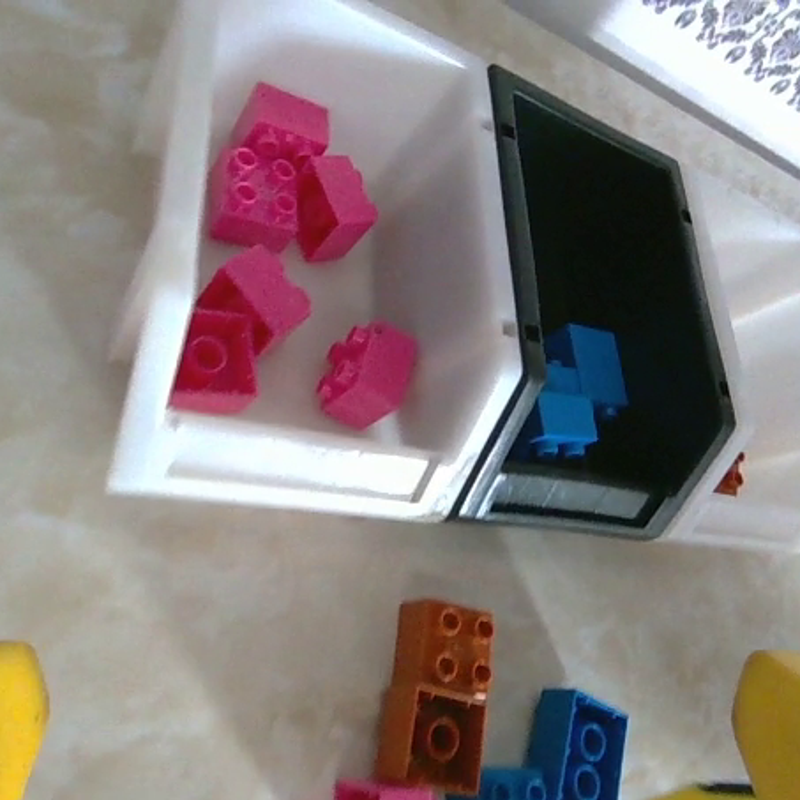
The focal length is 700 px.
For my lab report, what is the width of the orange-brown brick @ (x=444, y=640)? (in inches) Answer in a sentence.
The true width of the orange-brown brick @ (x=444, y=640) is 1.4 inches.

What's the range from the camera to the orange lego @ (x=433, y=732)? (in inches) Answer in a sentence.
Along the camera's viewing axis, the orange lego @ (x=433, y=732) is 9.7 inches out.

